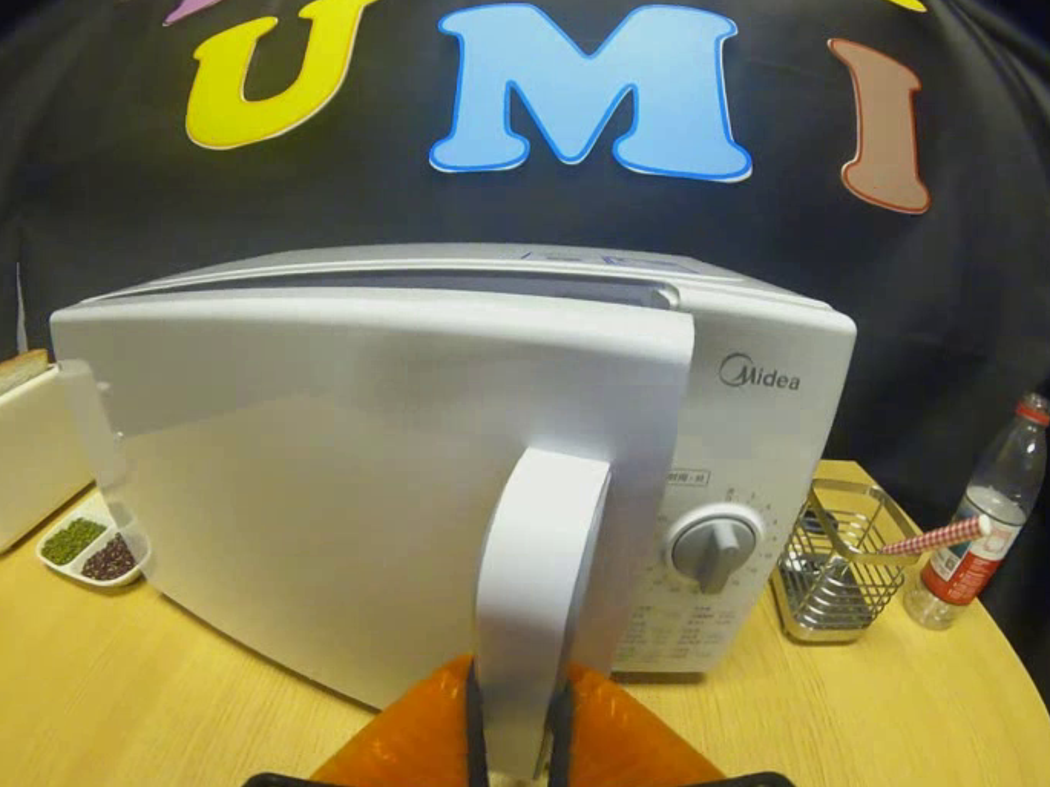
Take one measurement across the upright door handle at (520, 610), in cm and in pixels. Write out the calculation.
True size ≈ 2.0 cm
Edges: (476, 601), (573, 622)
Size in the image = √((573 − 476)² + (622 − 601)²) = 99 px
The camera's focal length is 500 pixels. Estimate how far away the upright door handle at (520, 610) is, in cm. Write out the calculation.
Distance from the camera = focal length × true size ÷ size in the image = 500 × 2.0 ÷ 99 = 10.1 cm
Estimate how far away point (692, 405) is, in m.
0.164
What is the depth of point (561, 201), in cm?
45.7
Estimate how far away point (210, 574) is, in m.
0.204
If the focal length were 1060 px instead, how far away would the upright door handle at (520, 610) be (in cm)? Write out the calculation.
Distance from the camera = focal length × true size ÷ size in the image = 1060 × 2.0 ÷ 99 = 21.4 cm
